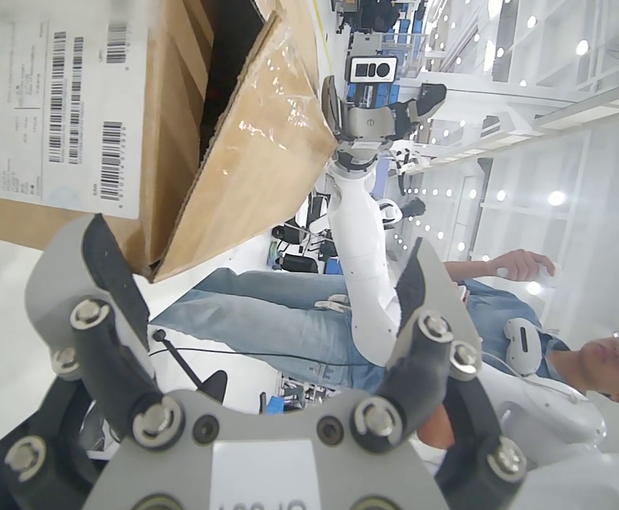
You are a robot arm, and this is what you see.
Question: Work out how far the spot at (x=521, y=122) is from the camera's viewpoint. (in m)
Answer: about 5.59m

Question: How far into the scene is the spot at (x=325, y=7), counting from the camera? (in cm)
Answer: about 375cm

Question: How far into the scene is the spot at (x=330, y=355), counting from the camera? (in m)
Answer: about 0.90m

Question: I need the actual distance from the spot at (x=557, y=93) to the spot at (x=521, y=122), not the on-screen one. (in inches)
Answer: about 28in

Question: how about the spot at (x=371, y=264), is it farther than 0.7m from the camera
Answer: no

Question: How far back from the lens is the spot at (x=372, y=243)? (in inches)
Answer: about 21in

